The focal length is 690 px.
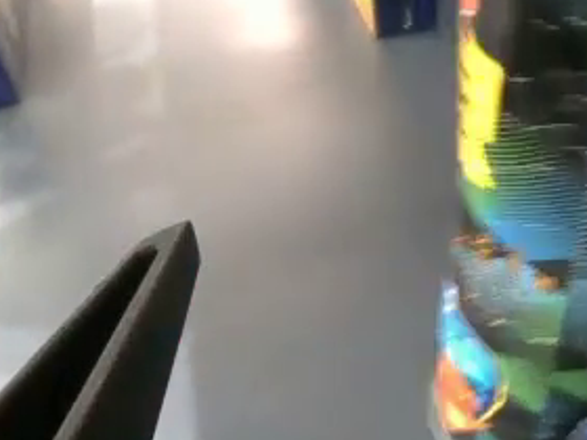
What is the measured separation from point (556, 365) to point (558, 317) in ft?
0.048

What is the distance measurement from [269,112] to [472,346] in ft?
0.814

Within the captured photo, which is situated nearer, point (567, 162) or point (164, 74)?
point (567, 162)

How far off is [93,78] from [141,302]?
341mm

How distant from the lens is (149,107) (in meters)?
0.392

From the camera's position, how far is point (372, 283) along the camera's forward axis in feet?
0.904

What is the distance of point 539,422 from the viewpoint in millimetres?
151

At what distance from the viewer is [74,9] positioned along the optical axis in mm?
489

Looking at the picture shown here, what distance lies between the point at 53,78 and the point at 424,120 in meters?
0.213

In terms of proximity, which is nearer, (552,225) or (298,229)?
(552,225)

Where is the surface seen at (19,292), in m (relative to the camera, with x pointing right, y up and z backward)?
(-0.108, -0.030, -0.299)

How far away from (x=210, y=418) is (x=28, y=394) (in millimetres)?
160

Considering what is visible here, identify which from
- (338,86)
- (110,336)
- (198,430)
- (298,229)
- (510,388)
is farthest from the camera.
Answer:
(338,86)

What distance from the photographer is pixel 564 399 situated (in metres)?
0.142

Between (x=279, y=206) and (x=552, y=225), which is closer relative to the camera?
(x=552, y=225)

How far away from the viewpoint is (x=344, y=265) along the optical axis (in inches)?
11.24

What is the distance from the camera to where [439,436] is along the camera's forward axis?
22.2 cm

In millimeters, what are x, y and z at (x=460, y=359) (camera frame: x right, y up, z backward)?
(39, -33, -157)

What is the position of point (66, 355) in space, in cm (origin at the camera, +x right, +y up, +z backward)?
(-2.9, -1.8, -9.5)

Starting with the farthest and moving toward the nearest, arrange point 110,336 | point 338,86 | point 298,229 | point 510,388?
1. point 338,86
2. point 298,229
3. point 510,388
4. point 110,336

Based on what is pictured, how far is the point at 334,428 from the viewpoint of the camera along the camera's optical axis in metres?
0.231

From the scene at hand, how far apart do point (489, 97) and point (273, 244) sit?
7.83 inches

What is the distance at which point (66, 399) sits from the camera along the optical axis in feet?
0.301
